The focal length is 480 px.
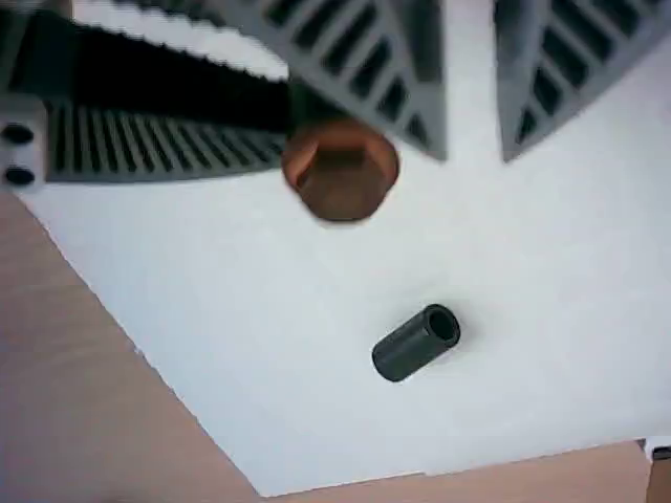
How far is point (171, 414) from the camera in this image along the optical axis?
0.843ft

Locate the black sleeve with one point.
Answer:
(415, 343)
